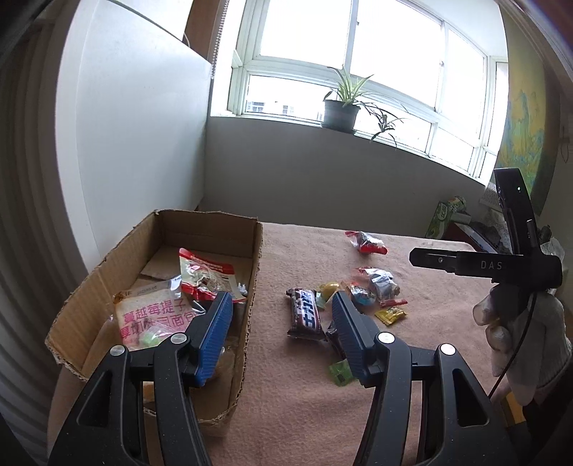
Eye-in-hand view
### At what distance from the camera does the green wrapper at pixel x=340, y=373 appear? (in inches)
The green wrapper at pixel x=340, y=373 is at a depth of 7.0 inches.

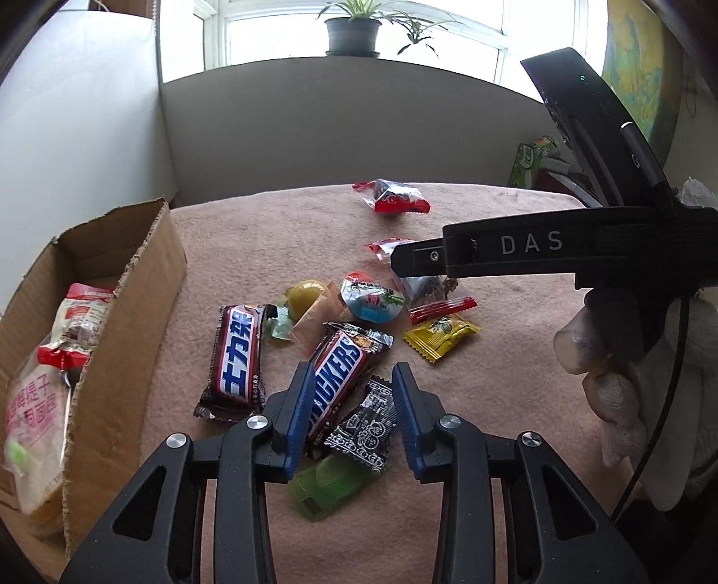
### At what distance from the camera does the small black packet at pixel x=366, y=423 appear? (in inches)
The small black packet at pixel x=366, y=423 is at a depth of 4.6 inches.

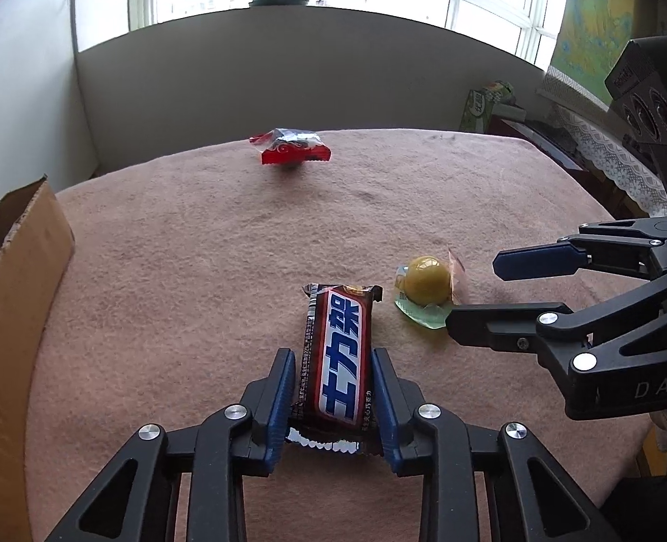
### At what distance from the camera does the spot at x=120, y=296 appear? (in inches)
The spot at x=120, y=296 is at a depth of 5.5 inches.

